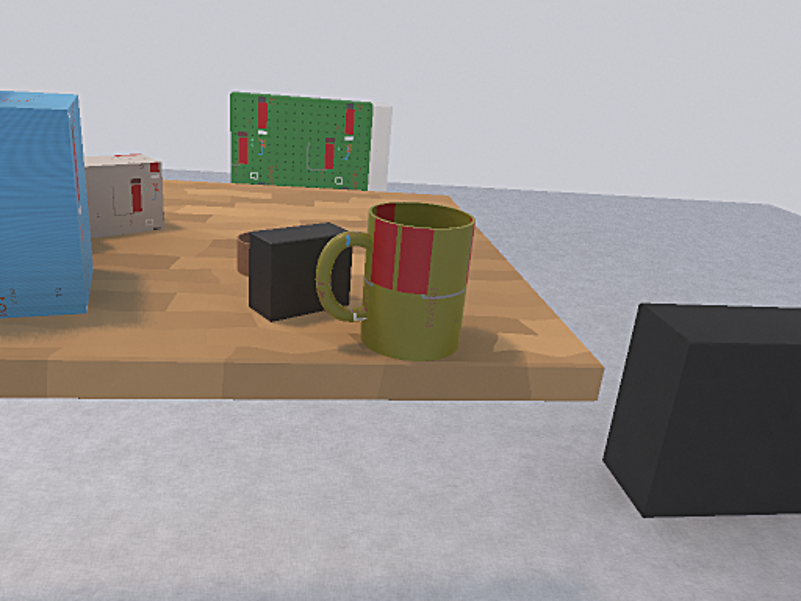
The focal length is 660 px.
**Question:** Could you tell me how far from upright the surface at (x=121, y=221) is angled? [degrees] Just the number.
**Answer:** 0

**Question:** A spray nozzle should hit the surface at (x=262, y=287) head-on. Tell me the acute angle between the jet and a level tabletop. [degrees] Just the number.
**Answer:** 0

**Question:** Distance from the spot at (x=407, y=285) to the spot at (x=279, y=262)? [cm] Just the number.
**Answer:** 10.2

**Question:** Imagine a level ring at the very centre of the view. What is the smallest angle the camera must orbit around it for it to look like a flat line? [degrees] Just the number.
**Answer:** 21

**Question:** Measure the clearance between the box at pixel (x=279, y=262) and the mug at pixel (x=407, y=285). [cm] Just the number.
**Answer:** 3.6

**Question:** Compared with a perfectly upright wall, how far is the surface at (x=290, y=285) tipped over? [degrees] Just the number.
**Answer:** 0

